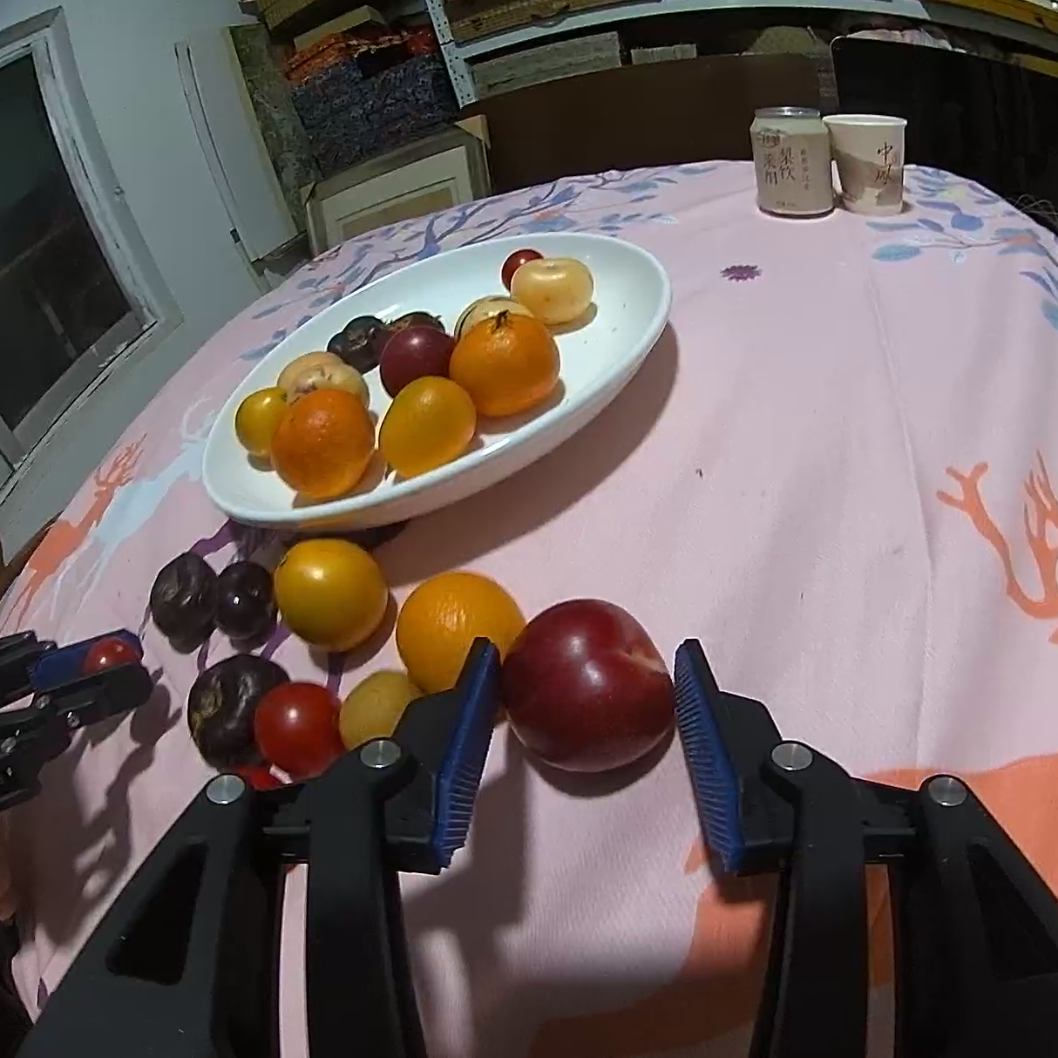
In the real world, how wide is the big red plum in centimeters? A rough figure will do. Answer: 4
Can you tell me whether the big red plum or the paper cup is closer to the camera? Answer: big red plum
